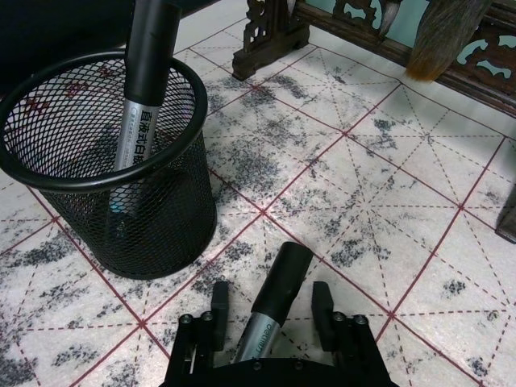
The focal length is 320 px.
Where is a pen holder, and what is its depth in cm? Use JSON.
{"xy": [140, 238], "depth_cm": 15.3}
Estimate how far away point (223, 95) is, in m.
0.29
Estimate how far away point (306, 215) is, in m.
0.21
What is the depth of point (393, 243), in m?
0.20
